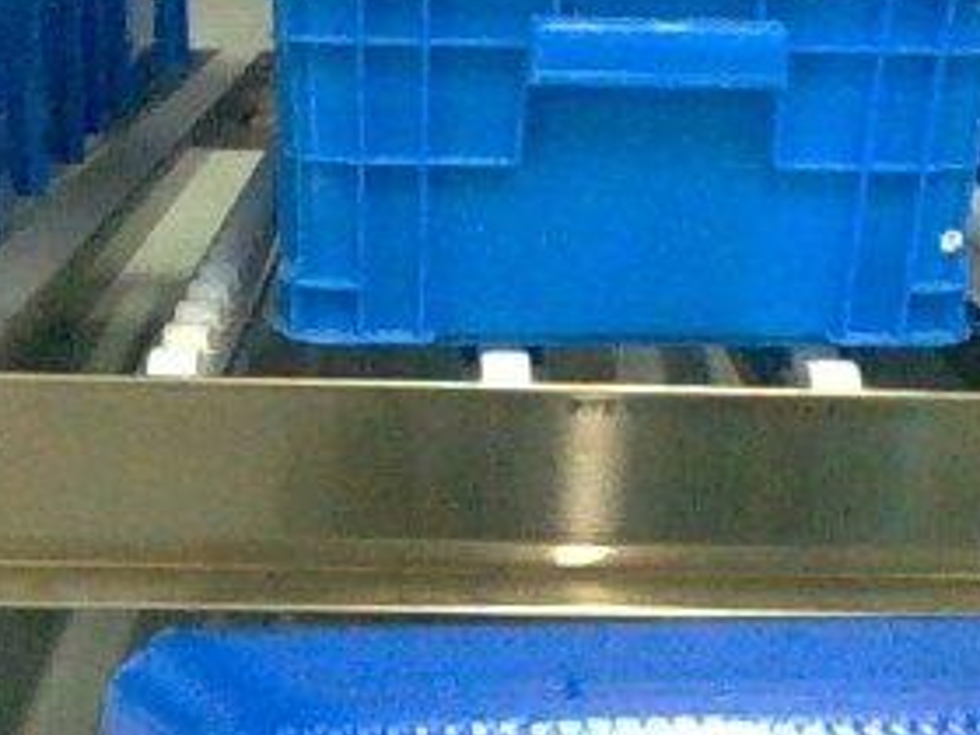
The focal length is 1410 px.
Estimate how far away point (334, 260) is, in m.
0.604
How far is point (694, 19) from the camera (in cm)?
56.4
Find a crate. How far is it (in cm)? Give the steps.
Location: (575, 127)
Edge pixels: (281, 127), (978, 127)
Apparent span = 978 - 281 = 697 px
Physical span: about 29.4 cm
Depth = focal length * physical span / apparent span = 1410 * 29.4 / 697 = 59.5 cm
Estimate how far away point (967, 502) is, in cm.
56.0
